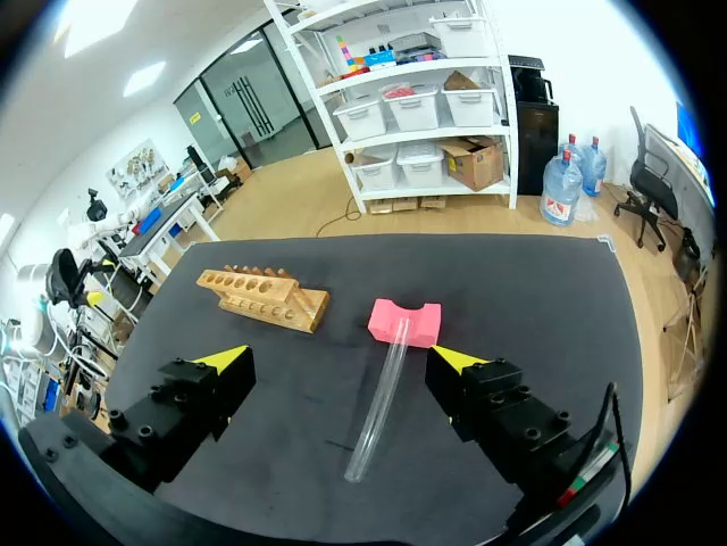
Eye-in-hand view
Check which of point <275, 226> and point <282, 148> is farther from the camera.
point <282, 148>
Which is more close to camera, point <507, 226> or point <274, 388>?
point <274, 388>
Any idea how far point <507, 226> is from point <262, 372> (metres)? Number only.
1.53
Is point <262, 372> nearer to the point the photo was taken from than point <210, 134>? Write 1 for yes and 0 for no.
1
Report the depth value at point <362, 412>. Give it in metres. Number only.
0.24
